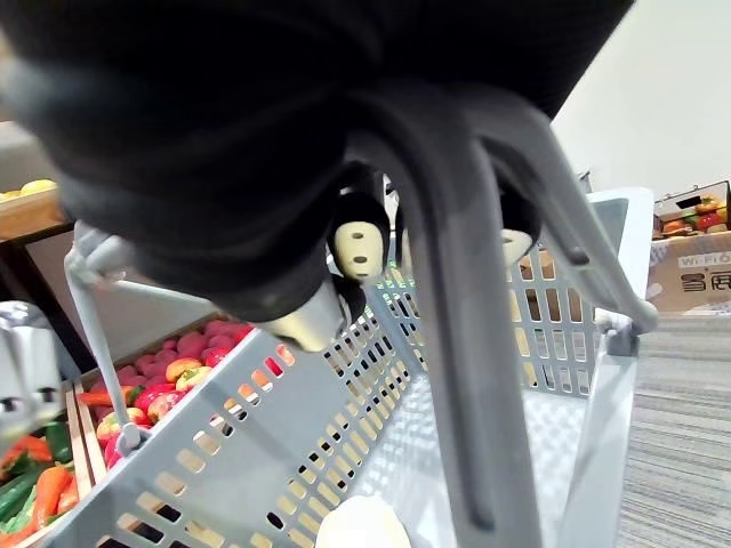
Question: what depth is pixel [403, 234] at
Answer: About 80 mm.

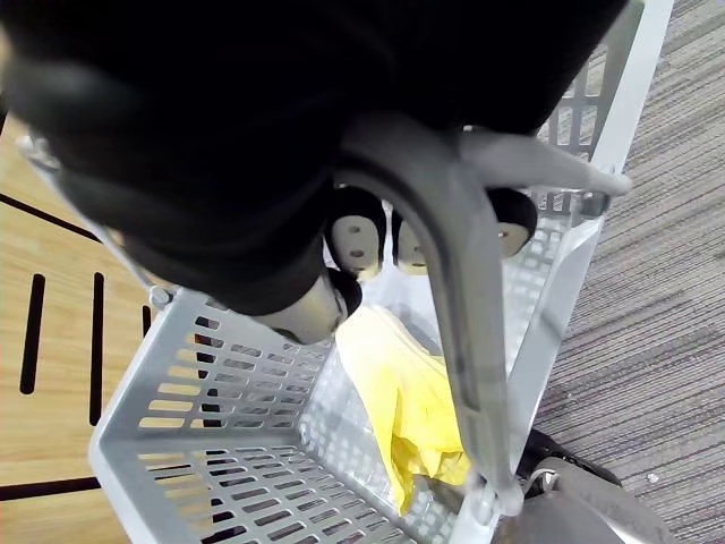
Question: what depth is pixel [561, 73] at
Answer: About 61 mm.

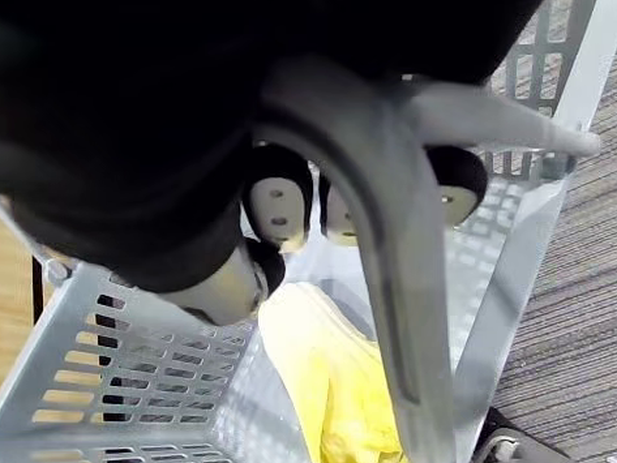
Question: what depth is pixel [17, 290] at
Answer: About 621 mm.

